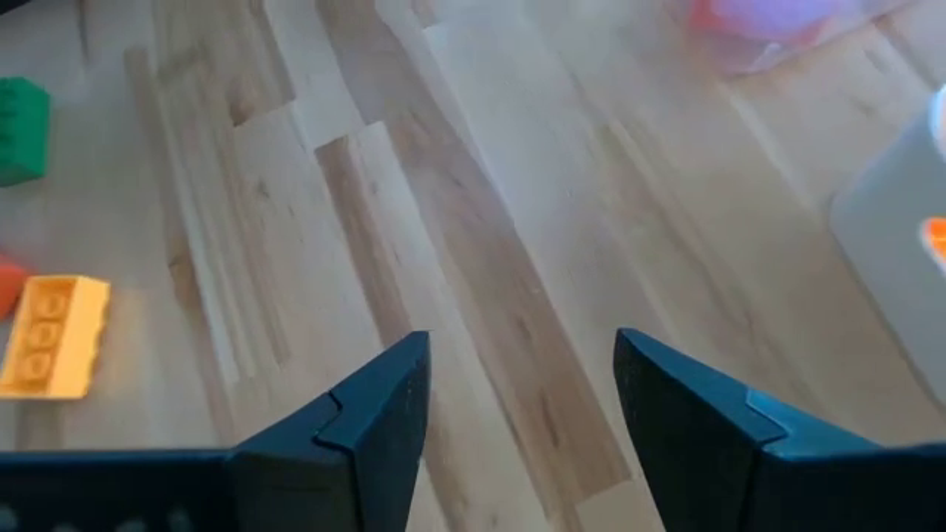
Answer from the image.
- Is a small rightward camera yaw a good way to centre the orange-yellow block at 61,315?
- no
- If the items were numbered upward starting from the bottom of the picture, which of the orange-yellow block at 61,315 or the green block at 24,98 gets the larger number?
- the green block
